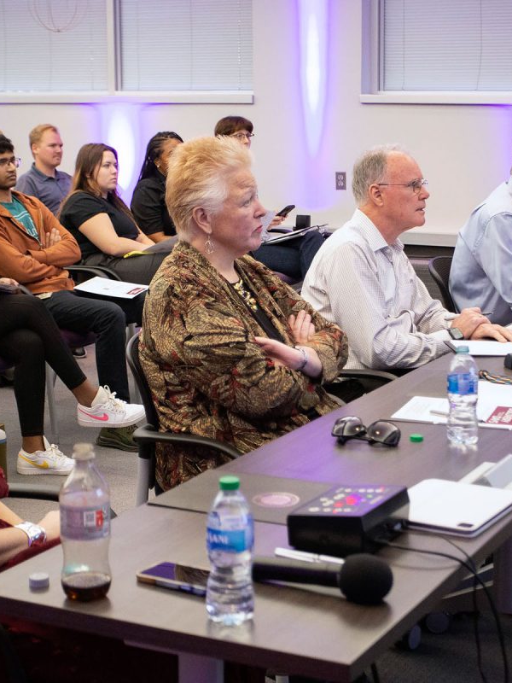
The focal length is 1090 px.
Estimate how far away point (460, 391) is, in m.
2.43
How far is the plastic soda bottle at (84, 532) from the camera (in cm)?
160.4
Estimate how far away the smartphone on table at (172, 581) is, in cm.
157.3
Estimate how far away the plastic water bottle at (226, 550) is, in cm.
146.4
